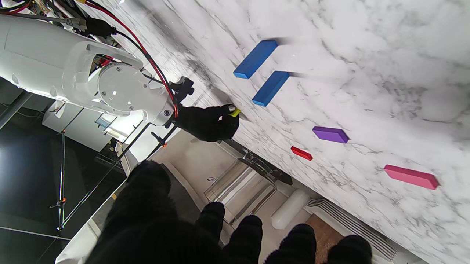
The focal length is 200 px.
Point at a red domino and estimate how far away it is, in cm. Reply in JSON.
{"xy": [297, 151], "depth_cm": 40.1}
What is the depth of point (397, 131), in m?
0.173
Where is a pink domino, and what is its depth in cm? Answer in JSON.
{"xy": [421, 179], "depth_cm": 19.5}
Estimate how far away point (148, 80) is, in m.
0.342
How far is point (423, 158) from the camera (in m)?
0.179
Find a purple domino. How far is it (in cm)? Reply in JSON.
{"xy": [327, 134], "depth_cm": 25.3}
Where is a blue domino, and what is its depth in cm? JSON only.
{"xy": [266, 46], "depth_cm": 18.5}
